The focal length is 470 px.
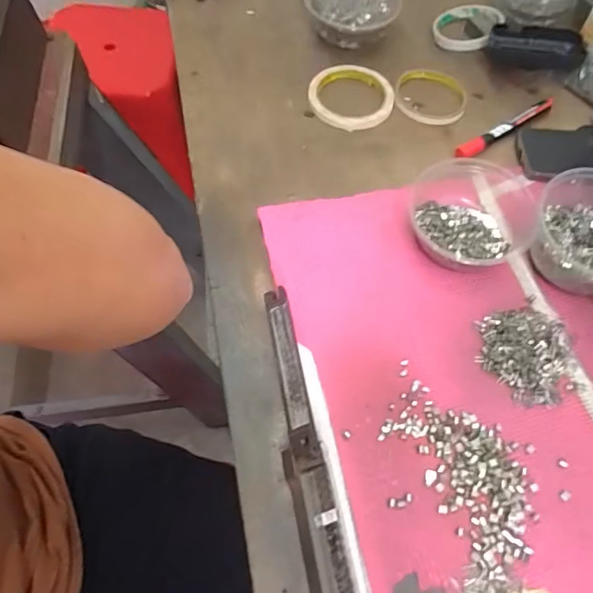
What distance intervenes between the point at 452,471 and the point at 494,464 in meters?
0.033

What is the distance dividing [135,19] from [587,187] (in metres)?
0.965

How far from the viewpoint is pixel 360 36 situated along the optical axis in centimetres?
57.8

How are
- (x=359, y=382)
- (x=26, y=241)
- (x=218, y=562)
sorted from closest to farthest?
(x=26, y=241), (x=359, y=382), (x=218, y=562)

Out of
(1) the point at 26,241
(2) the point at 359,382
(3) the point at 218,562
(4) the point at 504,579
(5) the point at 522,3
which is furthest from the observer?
(5) the point at 522,3

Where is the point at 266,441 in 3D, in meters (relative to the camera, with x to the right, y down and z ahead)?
(-0.022, 0.116, 0.364)

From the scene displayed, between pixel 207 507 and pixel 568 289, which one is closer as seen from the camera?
pixel 568 289

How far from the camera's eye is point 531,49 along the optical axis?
0.565 meters

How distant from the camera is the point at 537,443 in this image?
1.119 feet

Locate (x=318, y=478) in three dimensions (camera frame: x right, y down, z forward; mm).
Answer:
(17, 134, 330)

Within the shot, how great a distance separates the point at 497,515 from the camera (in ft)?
1.032

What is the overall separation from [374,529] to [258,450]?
0.347 ft

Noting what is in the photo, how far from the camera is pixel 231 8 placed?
63.8cm

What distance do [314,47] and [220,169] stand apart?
0.230 meters

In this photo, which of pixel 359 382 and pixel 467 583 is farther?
pixel 359 382

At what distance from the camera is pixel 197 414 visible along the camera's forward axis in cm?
103.9

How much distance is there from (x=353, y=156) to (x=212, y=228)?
0.171 meters

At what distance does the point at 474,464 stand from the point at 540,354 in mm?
110

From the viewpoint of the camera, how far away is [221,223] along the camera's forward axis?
1.560 feet

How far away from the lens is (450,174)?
473mm

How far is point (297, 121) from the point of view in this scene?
54.0cm

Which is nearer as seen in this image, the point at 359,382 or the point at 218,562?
the point at 359,382

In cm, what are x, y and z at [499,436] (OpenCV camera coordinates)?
(16.0, 11.1, 34.4)
